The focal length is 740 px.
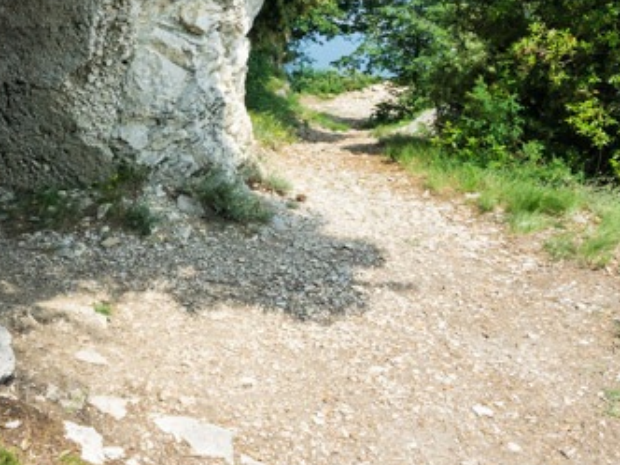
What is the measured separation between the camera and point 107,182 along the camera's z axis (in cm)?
635

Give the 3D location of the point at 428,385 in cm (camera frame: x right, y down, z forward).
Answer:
(68, 90, 477)

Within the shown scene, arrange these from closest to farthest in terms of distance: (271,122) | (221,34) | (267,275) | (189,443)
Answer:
(189,443) → (267,275) → (221,34) → (271,122)

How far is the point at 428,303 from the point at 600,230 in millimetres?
2206

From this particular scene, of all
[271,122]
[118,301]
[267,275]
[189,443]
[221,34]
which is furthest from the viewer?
[271,122]

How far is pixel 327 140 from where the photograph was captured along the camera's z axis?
39.3ft

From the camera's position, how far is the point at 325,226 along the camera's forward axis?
281 inches

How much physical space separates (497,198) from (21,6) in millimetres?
5100

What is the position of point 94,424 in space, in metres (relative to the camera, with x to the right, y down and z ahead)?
(-1.02, 0.89, 3.47)

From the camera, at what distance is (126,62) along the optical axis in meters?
6.36

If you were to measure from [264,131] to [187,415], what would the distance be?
7148mm

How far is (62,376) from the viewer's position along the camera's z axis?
375 centimetres

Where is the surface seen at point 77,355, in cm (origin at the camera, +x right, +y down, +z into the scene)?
(-128, 68, 401)

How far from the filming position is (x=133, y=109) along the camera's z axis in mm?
6502

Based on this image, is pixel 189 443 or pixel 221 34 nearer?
pixel 189 443

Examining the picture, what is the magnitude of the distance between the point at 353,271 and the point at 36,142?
9.68 feet

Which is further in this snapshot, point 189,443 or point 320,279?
point 320,279

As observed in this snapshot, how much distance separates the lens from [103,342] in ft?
14.0

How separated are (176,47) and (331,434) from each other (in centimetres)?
413

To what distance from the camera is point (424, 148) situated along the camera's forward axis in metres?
10.0

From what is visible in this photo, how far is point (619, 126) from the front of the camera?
8.95 meters

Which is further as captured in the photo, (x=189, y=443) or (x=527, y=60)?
(x=527, y=60)

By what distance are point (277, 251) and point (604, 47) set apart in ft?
16.6
